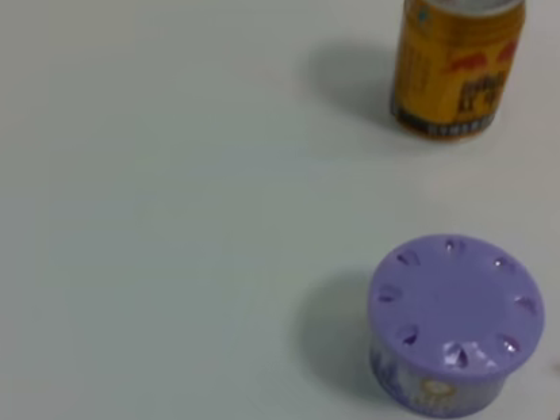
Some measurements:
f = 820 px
(1) From this vantage point, how far off is the purple container at (455,324)?
(A) 28 inches
(B) 7 inches
(C) 4 inches
(D) 14 inches
Solution: D
(2) Looking at the picture, what's the actual width of the purple container at (455,324)?
(A) 4 inches
(B) 6 inches
(C) 9 inches
(D) 3 inches
Solution: D
